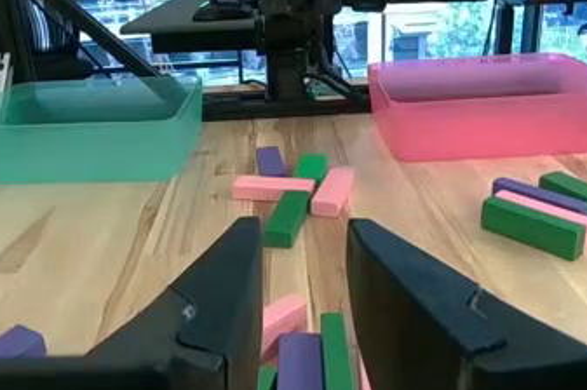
Is the gripper's horizontal pixel coordinate larger or smaller than the small purple rectangular block at (566, 202)'s, when x is measured from the left edge of the camera image?
smaller
If x increases rightward in the image, is the image x of the small purple rectangular block at (566, 202) minus the image x of the pink block at (330, 201) negative or positive?
positive
